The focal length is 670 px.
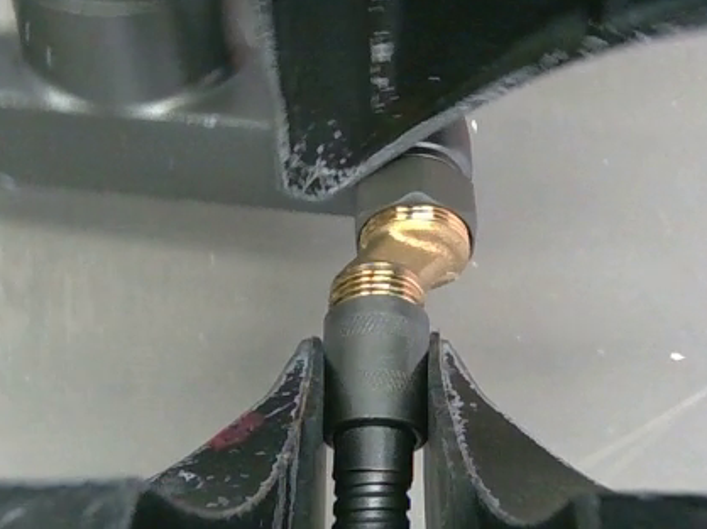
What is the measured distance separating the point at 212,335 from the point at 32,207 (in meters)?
0.073

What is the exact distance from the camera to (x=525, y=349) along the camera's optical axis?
0.293 metres

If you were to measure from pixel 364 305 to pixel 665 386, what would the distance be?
0.255 meters

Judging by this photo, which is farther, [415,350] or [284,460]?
[415,350]

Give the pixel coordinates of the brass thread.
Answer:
(405, 254)

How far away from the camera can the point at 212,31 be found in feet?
0.488

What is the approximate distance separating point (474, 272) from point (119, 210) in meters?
0.146

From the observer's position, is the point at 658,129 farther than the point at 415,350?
Yes

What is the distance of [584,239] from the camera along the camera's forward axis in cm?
31.5

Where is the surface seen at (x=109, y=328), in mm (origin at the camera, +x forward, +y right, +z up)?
(229, -82, -22)

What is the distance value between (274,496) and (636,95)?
13.22 inches

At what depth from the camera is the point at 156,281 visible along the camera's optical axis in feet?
0.775

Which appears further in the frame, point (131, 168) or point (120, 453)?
point (120, 453)

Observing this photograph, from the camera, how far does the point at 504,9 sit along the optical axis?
0.117m

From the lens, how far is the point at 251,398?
244mm

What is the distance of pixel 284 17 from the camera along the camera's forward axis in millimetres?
125

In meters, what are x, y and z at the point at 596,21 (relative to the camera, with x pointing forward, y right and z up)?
(0.110, 0.041, 0.041)

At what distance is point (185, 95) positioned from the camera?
0.507ft
